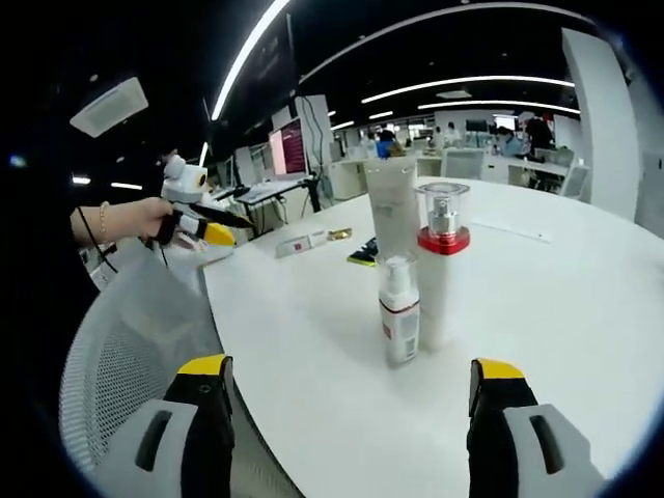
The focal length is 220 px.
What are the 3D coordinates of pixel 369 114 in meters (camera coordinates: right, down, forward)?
(0.656, -3.837, 4.904)

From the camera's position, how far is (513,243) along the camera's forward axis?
0.358 m

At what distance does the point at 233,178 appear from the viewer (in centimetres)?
141.1

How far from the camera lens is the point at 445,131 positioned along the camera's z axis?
4.737 m

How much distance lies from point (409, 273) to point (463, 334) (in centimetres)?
13.3

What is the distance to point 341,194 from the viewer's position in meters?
3.983

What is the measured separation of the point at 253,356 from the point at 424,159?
278.0 cm

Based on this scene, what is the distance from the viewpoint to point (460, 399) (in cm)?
15.1

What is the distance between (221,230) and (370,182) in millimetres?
207

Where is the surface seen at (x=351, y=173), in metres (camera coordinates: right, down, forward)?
(0.111, -1.570, 3.844)

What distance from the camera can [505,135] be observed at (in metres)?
2.343

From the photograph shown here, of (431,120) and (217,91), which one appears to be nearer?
(217,91)

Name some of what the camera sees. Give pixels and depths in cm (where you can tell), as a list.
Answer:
- tall white tube (392, 213): 19.1 cm
- small white pump bottle (399, 311): 16.3 cm
- white table (540, 301)

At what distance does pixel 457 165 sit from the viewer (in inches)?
62.38

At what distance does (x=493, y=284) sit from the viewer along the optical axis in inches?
10.83

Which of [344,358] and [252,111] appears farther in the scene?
[252,111]

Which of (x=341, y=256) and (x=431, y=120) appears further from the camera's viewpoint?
(x=431, y=120)

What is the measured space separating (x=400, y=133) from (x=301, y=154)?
543.2 centimetres
